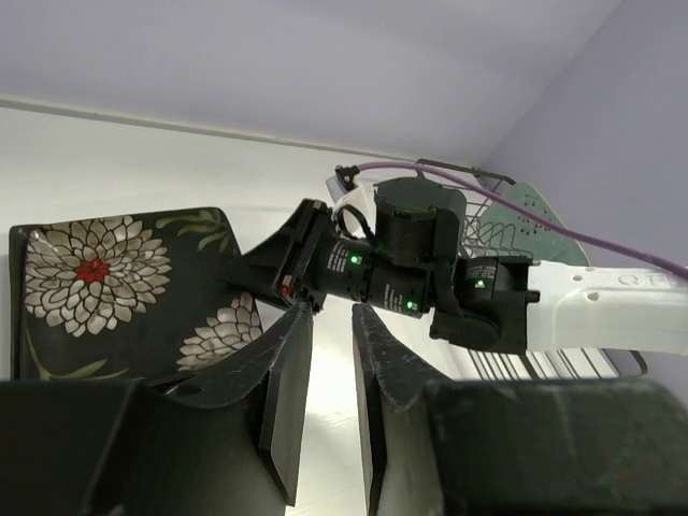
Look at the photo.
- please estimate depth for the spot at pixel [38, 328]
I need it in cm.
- ~35.2 cm.
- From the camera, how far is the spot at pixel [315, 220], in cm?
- ~38.0 cm.
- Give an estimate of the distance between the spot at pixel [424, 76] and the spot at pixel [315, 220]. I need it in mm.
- ~527 mm.
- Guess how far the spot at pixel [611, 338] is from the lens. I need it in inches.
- ~12.1 in.
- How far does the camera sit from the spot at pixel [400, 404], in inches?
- ~1.6 in.
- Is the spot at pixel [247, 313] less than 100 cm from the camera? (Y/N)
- Y.
